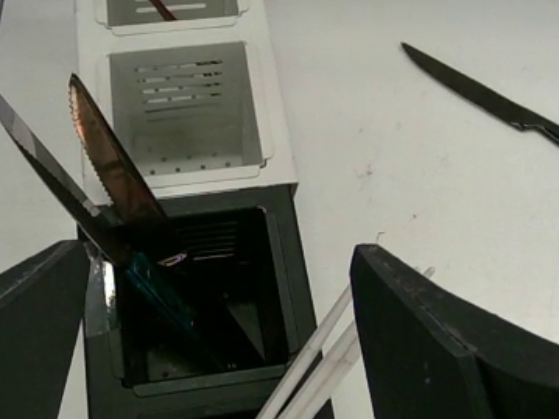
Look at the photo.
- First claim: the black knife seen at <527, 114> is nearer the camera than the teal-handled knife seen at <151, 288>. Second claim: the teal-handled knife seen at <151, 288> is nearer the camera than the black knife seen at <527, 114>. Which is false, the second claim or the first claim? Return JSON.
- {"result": "the first claim"}
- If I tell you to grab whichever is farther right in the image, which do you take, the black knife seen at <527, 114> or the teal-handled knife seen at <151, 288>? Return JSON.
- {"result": "the black knife"}
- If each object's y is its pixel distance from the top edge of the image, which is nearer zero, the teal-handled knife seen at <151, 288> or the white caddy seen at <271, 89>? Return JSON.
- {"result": "the white caddy"}
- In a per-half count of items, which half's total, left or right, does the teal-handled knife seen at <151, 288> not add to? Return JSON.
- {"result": "right"}
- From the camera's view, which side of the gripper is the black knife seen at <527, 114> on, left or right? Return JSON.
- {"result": "right"}
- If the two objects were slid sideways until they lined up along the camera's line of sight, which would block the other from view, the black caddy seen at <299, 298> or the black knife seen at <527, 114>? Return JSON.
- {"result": "the black caddy"}
